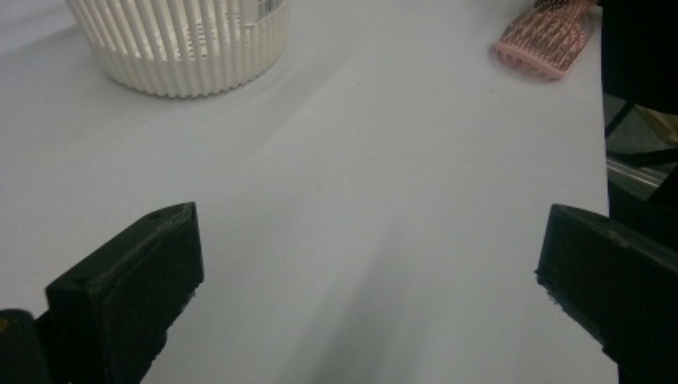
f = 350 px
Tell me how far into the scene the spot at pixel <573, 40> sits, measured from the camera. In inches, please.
The spot at pixel <573, 40> lies at roughly 12 in from the camera.

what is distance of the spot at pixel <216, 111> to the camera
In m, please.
The z-distance from the camera to the spot at pixel <216, 111> is 0.24 m.

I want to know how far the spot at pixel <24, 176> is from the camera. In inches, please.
The spot at pixel <24, 176> is at a depth of 7 in.

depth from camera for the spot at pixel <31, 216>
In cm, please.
The distance between the lens and the spot at pixel <31, 216> is 17 cm.

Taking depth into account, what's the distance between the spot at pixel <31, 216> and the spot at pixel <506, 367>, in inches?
The distance separating the spot at pixel <31, 216> and the spot at pixel <506, 367> is roughly 10 in.

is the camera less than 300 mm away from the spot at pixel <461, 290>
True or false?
True

